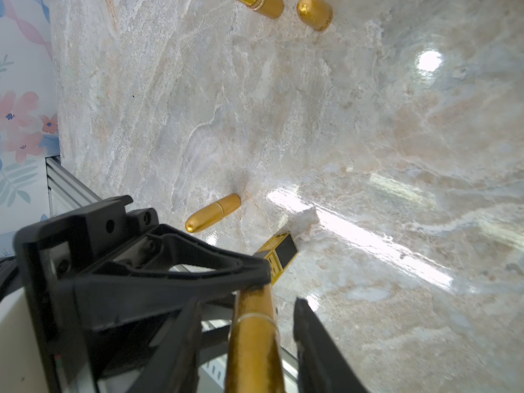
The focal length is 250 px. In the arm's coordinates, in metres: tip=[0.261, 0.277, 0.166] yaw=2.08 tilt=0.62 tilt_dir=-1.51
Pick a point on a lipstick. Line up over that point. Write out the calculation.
Lipstick: at (252, 344)
Spot straight below the gripper: (349, 196)
Offset right in the picture ≈ 0.008 m (as if seen from straight overhead; perspective puts the point's pixel left of the landing spot)
Offset up in the picture ≈ 0.000 m
Picture right, in the arm's axes = (cos(yaw), sin(yaw)) = (cos(2.08), sin(2.08)) = (-0.487, 0.873)
Picture up, in the arm's axes = (-sin(yaw), cos(yaw)) = (-0.873, -0.487)
Move = offset right × picture right + offset up × picture up = 0.008 × (-0.487, 0.873) + 0.000 × (-0.873, -0.487) = (-0.004, 0.007) m
New position = tip + move = (0.261, 0.277) + (-0.004, 0.007) = (0.257, 0.284) m
Length of the move = √((-0.004)² + 0.007²) = 0.008 m
Lined up to begin with (within 0.02 m)? 0.008 < 0.02, so yes
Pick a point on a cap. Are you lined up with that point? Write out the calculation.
Cap: at (315, 13)
Spot straight below the gripper: (349, 196)
Offset right in the picture ≈ -0.027 m
Offset up in the picture ≈ 0.133 m
Picture right, in the arm's axes = (cos(yaw), sin(yaw)) = (cos(2.08), sin(2.08)) = (-0.487, 0.873)
Picture up, in the arm's axes = (-sin(yaw), cos(yaw)) = (-0.873, -0.487)
Move = offset right × picture right + offset up × picture up = -0.027 × (-0.487, 0.873) + 0.133 × (-0.873, -0.487) = (-0.103, -0.088) m
New position = tip + move = (0.261, 0.277) + (-0.103, -0.088) = (0.158, 0.189) m
Length of the move = √((-0.103)² + (-0.088)²) = 0.135 m
Lined up (within 0.02 m)? 0.135 ≥ 0.02, so no
